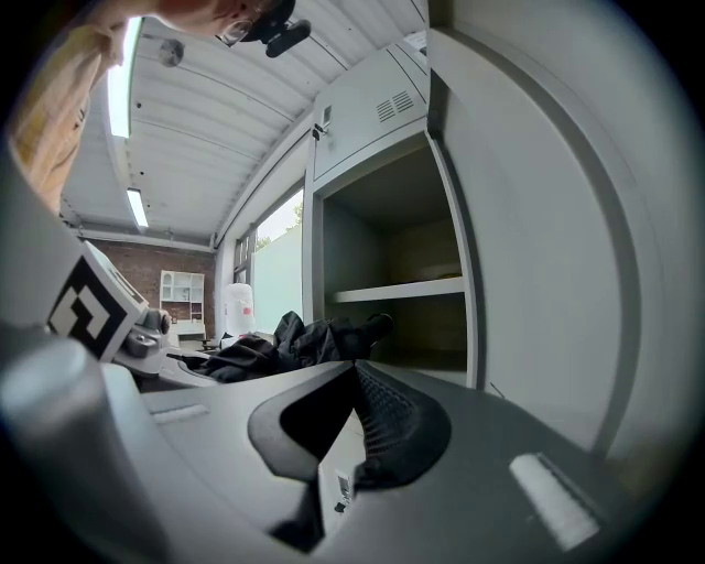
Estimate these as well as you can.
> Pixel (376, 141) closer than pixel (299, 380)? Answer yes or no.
no
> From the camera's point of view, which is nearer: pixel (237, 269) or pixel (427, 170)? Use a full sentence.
When pixel (237, 269) and pixel (427, 170) are compared by distance to the camera, the closer is pixel (427, 170).
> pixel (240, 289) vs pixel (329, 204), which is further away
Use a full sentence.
Between pixel (240, 289) and pixel (329, 204), the object deeper in the scene is pixel (240, 289).
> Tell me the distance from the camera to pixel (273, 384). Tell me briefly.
The camera sees pixel (273, 384) at a depth of 69 mm.
